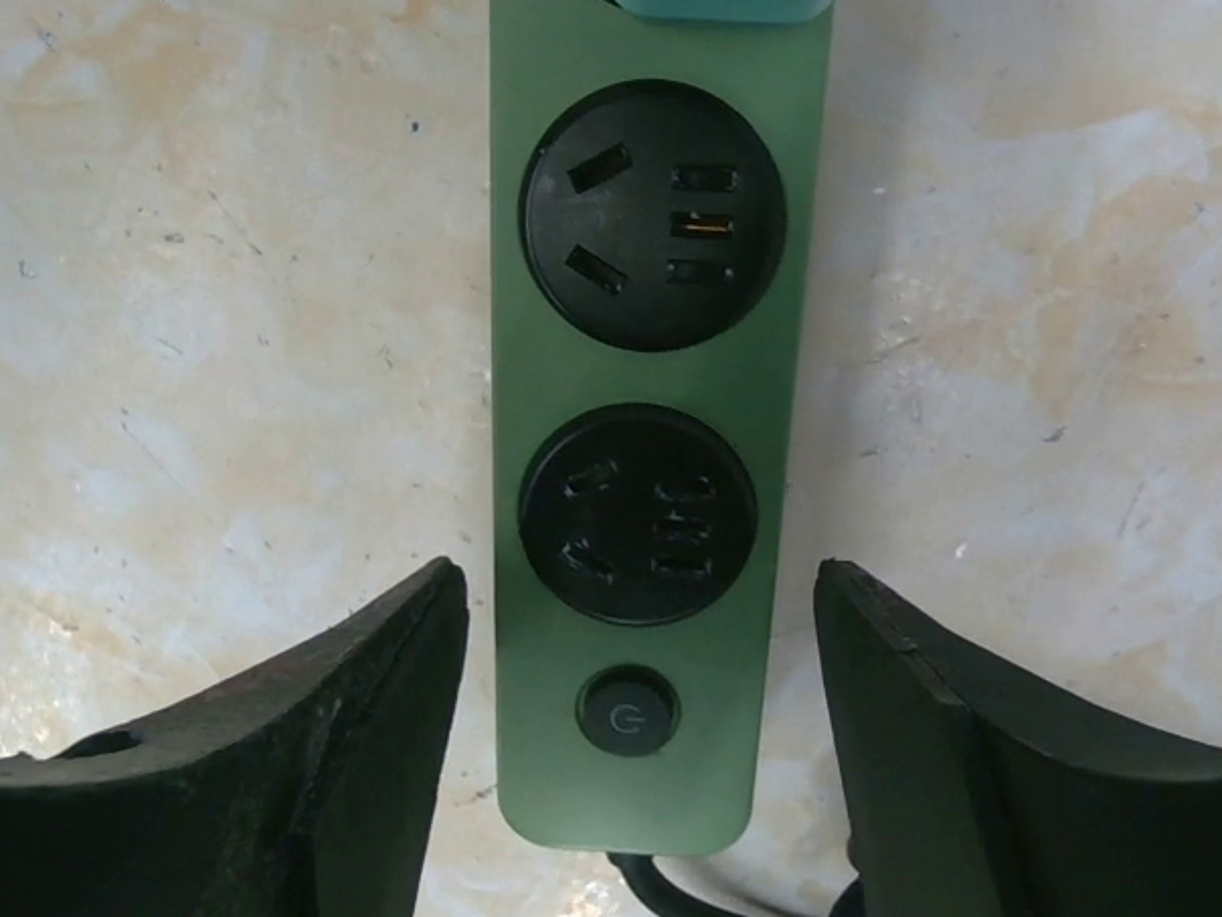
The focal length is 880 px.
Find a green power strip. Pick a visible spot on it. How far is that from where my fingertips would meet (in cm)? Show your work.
Where the fingertips would meet: at (646, 574), depth ≈ 14.9 cm
Green power strip: at (654, 470), depth ≈ 13.1 cm
Ahead = object depth - fingertip depth = 13.1 - 14.9 = -1.8 cm
Right of the fingertips ≈ 0.2 cm
Down from the fingertips ≈ -1.8 cm
Total distance = √(ahead² + right² + down²) = √((-1.8)² + 0.2² + (-1.8)²) = 2.6 cm
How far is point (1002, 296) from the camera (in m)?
0.15
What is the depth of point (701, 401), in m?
0.13
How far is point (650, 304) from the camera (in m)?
0.12
